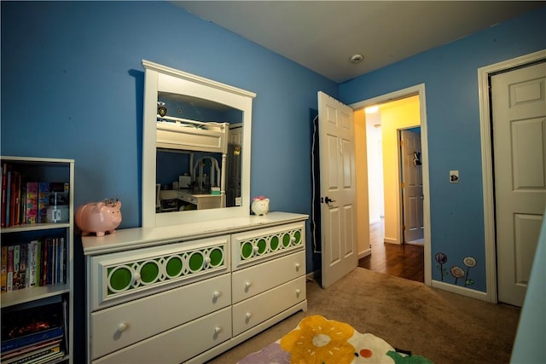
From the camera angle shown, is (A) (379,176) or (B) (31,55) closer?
(B) (31,55)

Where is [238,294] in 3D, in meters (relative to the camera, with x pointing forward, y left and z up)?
(1.51, 0.23, -0.76)

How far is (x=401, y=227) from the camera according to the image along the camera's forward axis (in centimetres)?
409

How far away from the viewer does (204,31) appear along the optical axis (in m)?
1.90

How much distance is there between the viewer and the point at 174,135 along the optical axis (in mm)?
1690

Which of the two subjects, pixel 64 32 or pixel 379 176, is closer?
pixel 64 32

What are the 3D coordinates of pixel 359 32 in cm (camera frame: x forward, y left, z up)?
(212, -82, 141)

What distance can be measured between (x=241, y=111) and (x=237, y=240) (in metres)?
1.17

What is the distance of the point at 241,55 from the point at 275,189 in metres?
1.35

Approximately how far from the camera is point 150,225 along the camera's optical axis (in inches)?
61.4

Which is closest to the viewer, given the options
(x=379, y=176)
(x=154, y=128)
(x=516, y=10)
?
(x=154, y=128)

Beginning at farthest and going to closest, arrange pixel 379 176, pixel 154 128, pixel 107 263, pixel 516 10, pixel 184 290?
pixel 379 176 > pixel 516 10 > pixel 154 128 > pixel 184 290 > pixel 107 263

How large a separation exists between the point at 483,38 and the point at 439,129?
0.86m

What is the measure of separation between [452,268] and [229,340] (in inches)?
89.3

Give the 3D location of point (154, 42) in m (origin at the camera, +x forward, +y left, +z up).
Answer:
(1.65, 0.87, 1.03)

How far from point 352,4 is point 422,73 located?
1243 mm

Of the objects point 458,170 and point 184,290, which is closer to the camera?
point 184,290

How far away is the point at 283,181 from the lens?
2479 millimetres

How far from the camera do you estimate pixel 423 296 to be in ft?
7.20

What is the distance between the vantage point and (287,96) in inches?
99.4

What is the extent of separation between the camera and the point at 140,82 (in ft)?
5.14

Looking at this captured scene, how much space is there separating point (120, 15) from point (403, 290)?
11.0 ft

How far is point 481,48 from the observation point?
2125mm
